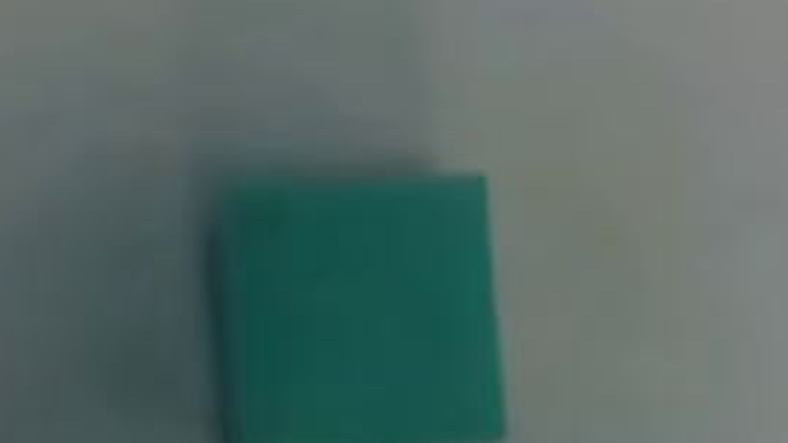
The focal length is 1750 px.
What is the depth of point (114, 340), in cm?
29.3
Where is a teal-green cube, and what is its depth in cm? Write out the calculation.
Pixel: (360, 311)
Edges: (217, 322), (495, 304)
Apparent span = √((495 − 217)² + (322 − 304)²) = 279 px
Actual span ≈ 4.0 cm
Depth = focal length × actual span / apparent span = 1750 × 4.0 / 279 = 25.1 cm
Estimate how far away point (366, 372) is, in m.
0.253
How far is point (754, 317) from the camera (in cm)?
30.2
